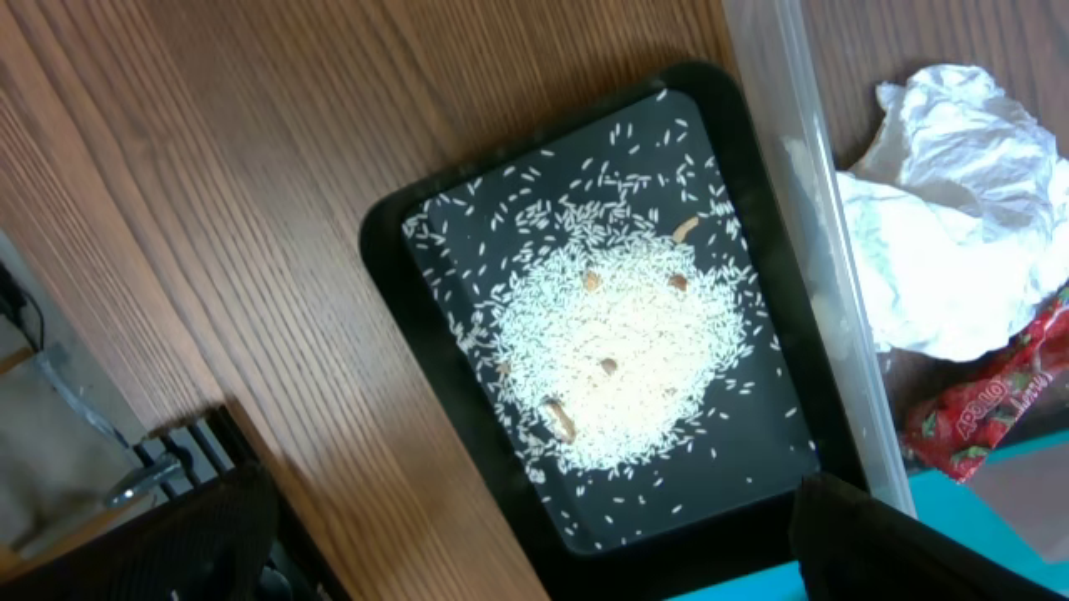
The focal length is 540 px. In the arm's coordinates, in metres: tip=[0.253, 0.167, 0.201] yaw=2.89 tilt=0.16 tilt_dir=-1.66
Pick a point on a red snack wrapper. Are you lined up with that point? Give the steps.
Red snack wrapper: at (959, 423)
Spot straight below the gripper: (545, 253)
Offset right in the picture ≈ 0.211 m
Offset up in the picture ≈ -0.075 m
Picture right, in the arm's axes = (cos(yaw), sin(yaw)) = (cos(2.89), sin(2.89)) = (-0.969, 0.249)
Picture up, in the arm's axes = (-sin(yaw), cos(yaw)) = (-0.249, -0.969)
Move = offset right × picture right + offset up × picture up = 0.211 × (-0.969, 0.249) + (-0.075) × (-0.249, -0.969) = (-0.186, 0.125) m
Goal = tip + move = (0.253, 0.167) + (-0.186, 0.125) = (0.067, 0.292) m
Distance to move = √((-0.186)² + 0.125²) = 0.224 m
Lined up (within 0.02 m)? 0.224 ≥ 0.02, so no
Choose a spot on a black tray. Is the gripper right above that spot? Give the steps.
Black tray: at (744, 481)
Spot straight below the gripper: (545, 253)
Offset right in the picture ≈ 0.125 m
Offset up in the picture ≈ -0.141 m
Picture right, in the arm's axes = (cos(yaw), sin(yaw)) = (cos(2.89), sin(2.89)) = (-0.969, 0.249)
Picture up, in the arm's axes = (-sin(yaw), cos(yaw)) = (-0.249, -0.969)
Move = offset right × picture right + offset up × picture up = 0.125 × (-0.969, 0.249) + (-0.141) × (-0.249, -0.969) = (-0.086, 0.168) m
Goal = tip + move = (0.253, 0.167) + (-0.086, 0.168) = (0.167, 0.335) m
Distance to move = √((-0.086)² + 0.168²) = 0.189 m
Lined up (within 0.02 m)? 0.189 ≥ 0.02, so no
